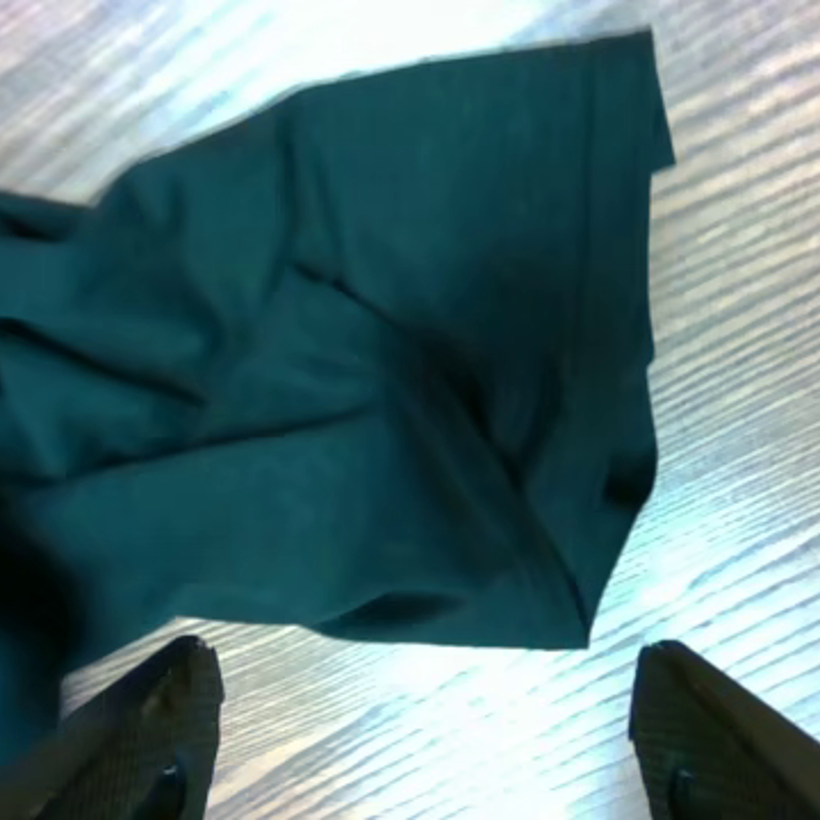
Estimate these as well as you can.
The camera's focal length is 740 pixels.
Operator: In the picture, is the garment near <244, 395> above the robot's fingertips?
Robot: Yes.
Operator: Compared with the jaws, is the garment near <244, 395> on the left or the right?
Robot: Confirmed: left.
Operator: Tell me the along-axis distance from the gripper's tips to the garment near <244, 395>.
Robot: 18.4 centimeters along the approach axis.
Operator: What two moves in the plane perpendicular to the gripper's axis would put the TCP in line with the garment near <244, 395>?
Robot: The gripper should go 6.9 centimeters to the left and 4.1 centimeters down.
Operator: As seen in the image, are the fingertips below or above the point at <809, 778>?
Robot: In the image, the fingertips are above the point at <809, 778>.
